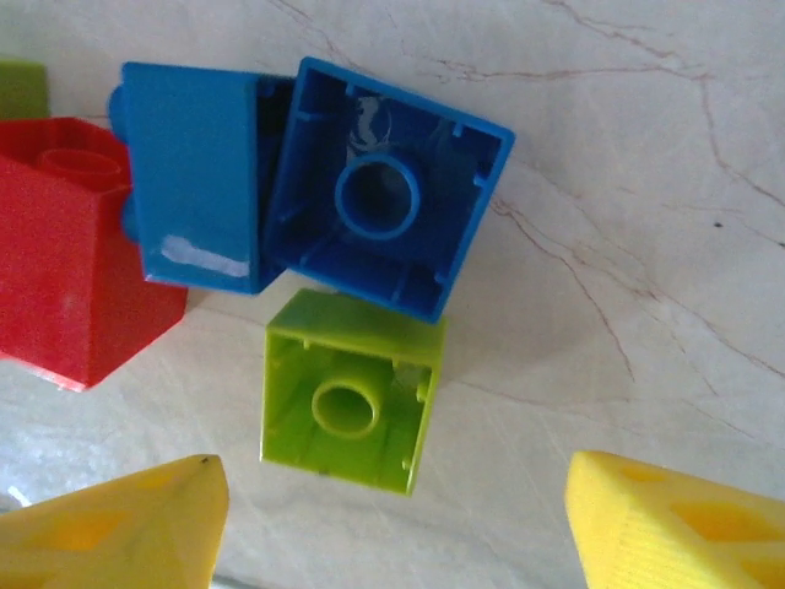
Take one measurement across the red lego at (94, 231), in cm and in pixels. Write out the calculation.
Actual size: about 5.2 cm
Endpoints: (94, 124), (94, 385)
Size in pixels = 385 - 124 = 261 px
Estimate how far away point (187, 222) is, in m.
0.070
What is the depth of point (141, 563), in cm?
6.4
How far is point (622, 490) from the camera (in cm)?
7.3
